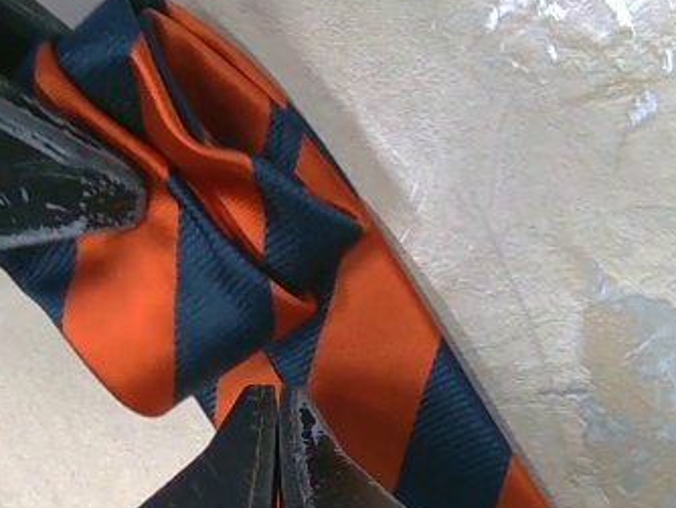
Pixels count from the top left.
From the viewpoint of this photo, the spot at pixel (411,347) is 15 centimetres away.
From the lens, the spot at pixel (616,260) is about 14 centimetres away.
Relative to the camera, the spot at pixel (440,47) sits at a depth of 15 centimetres.
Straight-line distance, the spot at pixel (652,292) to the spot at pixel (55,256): 11 centimetres.
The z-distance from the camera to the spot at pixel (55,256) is 15 centimetres.
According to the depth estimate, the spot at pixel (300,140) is 16 centimetres from the camera.
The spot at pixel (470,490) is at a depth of 15 centimetres.
